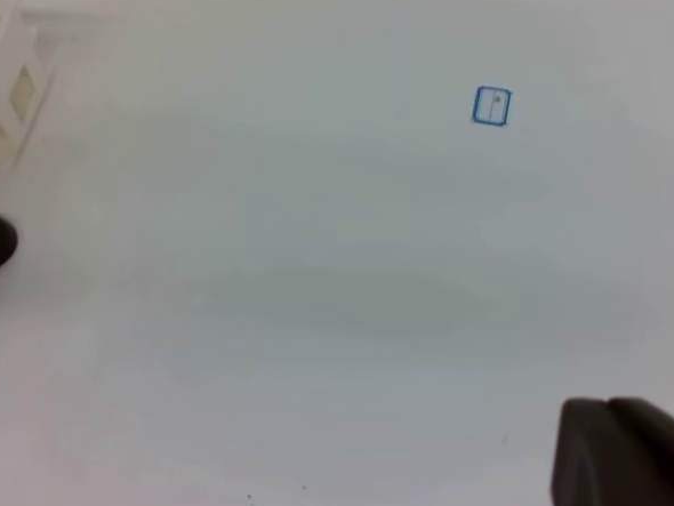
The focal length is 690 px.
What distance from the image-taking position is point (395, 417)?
40.7cm

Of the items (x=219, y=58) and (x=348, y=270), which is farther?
(x=219, y=58)

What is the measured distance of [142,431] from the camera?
1.281 feet

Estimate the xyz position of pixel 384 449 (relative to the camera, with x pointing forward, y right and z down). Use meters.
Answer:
(0.395, 0.027, 0.112)

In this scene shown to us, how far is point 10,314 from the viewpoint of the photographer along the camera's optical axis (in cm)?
42.5

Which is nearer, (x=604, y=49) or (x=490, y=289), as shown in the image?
(x=490, y=289)

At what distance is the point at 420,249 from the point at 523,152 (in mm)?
125

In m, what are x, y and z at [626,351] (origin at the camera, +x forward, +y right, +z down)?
(0.444, 0.183, 0.062)

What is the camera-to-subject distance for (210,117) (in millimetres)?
527

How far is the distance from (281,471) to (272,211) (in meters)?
0.181

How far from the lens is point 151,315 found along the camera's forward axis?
0.432 meters

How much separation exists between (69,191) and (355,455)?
265mm

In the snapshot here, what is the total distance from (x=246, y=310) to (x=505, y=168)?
0.733 ft

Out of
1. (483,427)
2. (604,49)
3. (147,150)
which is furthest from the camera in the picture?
(604,49)

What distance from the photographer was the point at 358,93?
552mm

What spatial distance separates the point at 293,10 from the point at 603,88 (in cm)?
26.5

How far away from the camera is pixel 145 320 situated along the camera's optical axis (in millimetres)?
430

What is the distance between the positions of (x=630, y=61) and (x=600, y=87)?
0.045m

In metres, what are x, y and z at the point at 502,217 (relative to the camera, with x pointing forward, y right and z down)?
(0.496, 0.117, -0.025)

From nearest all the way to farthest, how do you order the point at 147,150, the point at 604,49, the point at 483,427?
the point at 483,427
the point at 147,150
the point at 604,49

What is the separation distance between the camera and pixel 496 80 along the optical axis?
0.571 m

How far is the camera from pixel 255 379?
0.414 m
